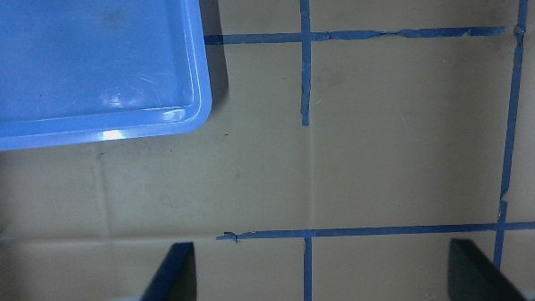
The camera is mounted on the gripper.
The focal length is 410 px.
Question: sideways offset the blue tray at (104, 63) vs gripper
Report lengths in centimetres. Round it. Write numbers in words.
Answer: Left twenty-two centimetres.

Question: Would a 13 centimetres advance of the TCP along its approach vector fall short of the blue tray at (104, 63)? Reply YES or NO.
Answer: YES.

